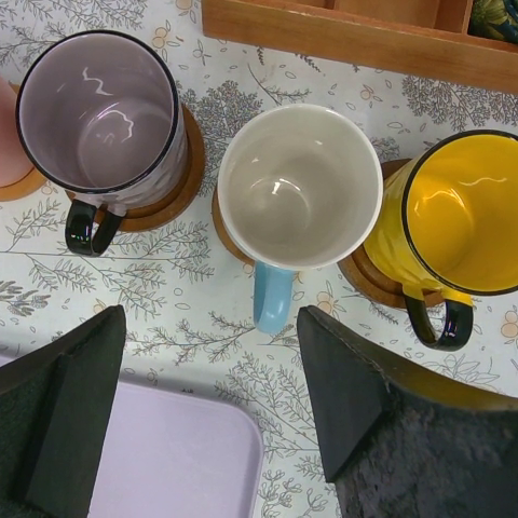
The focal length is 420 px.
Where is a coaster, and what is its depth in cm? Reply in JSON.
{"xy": [358, 270], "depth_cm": 30.5}
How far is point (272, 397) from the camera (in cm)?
31.5
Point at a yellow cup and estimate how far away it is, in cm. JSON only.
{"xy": [464, 229], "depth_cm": 29.7}
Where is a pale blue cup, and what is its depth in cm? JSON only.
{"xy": [299, 186], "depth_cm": 30.5}
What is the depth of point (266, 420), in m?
0.32
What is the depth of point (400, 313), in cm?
31.4
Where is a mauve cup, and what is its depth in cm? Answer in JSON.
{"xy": [103, 130], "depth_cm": 30.4}
